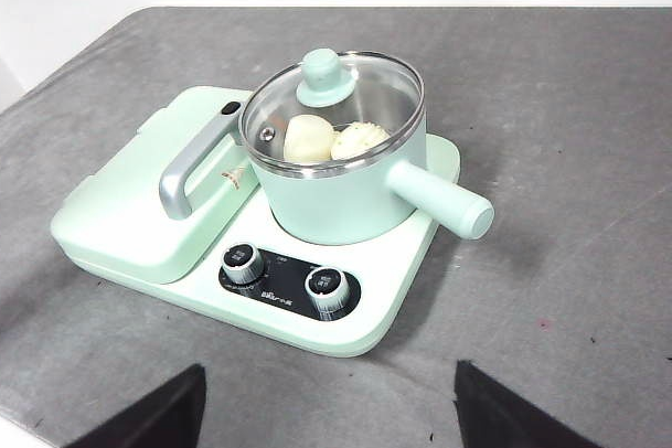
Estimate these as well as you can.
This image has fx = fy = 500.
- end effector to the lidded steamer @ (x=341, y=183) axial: 27.0 centimeters
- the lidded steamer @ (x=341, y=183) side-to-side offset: right by 1.0 centimeters
